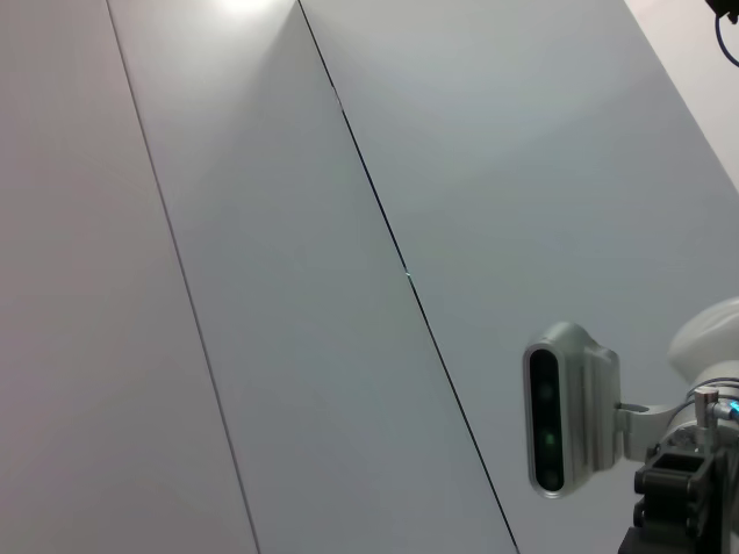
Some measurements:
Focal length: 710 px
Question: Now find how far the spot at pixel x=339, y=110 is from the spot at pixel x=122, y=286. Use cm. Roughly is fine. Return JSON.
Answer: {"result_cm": 57}

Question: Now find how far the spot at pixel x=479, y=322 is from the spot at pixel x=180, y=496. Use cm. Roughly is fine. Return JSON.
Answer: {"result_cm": 49}

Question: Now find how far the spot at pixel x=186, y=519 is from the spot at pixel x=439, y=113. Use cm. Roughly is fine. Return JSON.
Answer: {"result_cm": 65}

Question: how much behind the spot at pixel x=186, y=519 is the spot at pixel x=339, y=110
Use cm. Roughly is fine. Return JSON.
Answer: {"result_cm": 53}

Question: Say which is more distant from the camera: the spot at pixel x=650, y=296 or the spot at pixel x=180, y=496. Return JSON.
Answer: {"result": "spot at pixel x=650, y=296"}

